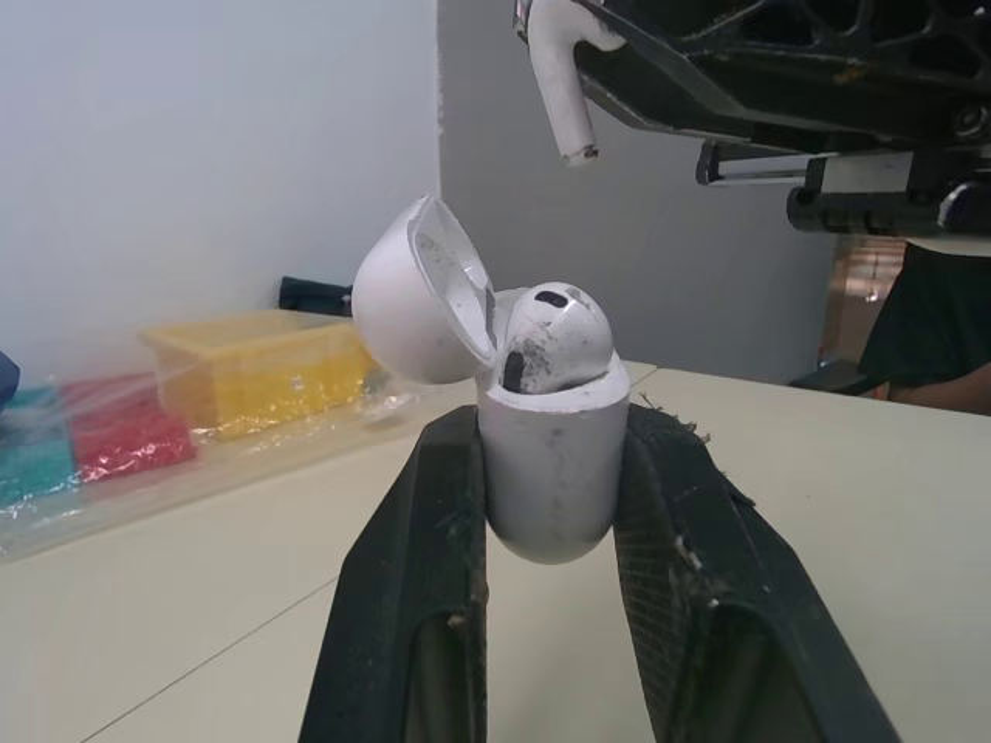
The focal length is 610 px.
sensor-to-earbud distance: 74 mm
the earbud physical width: 14 mm
